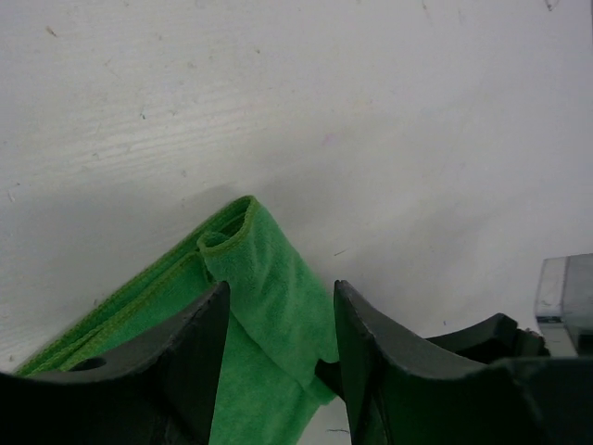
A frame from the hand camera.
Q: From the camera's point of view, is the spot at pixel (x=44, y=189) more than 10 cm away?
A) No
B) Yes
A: B
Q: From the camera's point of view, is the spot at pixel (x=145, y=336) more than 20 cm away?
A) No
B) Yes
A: A
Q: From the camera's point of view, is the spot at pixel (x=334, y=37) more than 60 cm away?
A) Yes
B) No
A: B
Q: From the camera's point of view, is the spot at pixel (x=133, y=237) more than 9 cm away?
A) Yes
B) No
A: A
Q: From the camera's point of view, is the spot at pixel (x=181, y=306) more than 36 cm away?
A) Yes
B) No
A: B
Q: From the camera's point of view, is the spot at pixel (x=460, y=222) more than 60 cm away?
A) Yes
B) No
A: B
